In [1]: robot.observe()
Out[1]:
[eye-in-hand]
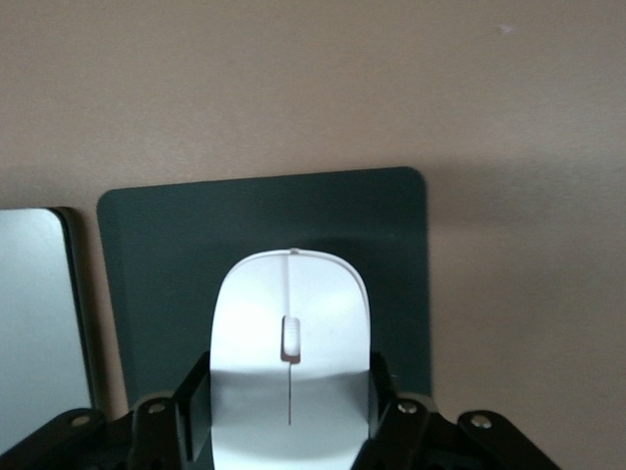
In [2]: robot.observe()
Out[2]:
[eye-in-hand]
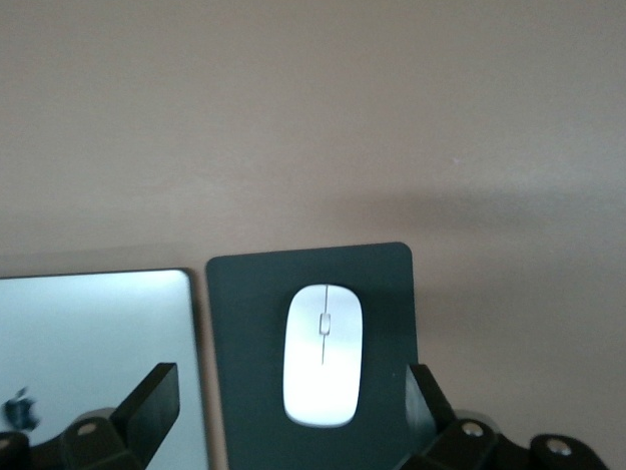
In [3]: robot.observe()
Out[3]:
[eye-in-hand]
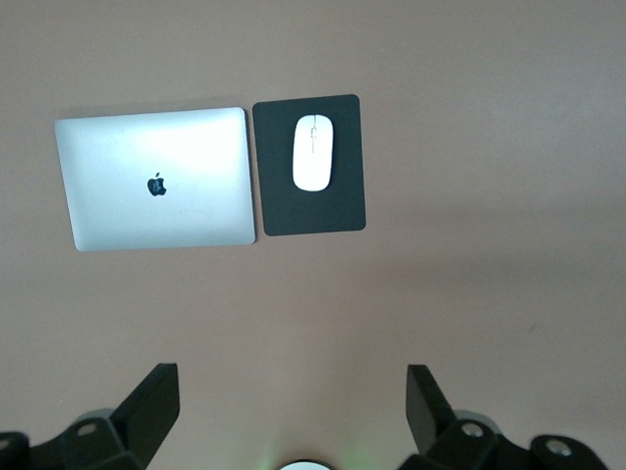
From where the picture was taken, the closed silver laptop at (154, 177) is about 62 cm away.
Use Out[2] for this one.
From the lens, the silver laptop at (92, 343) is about 31 cm away.
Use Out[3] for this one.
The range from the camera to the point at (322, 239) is 63 cm.
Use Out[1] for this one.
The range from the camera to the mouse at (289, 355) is 13 cm.
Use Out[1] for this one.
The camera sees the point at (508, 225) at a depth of 19 cm.
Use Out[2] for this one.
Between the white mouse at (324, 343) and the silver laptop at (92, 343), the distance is 19 cm.
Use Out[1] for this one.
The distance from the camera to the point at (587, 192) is 19 cm.
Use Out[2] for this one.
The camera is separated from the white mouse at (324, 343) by 29 cm.
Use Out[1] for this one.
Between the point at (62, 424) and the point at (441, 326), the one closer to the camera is the point at (62, 424).
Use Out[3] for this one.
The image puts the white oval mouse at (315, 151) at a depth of 59 cm.
